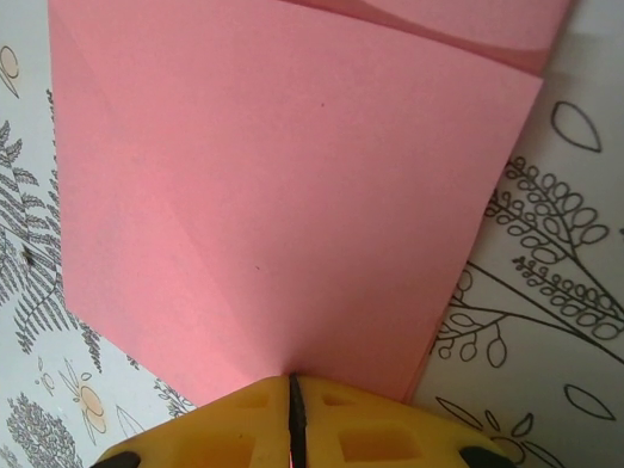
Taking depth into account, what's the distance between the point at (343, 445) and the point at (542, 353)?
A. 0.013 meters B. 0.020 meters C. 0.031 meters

C

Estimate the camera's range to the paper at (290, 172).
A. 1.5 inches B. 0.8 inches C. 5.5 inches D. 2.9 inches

D

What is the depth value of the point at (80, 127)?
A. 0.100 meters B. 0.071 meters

A

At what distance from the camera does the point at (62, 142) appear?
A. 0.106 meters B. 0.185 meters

A

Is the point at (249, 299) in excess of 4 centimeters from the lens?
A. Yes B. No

A

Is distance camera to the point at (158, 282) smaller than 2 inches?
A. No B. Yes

A

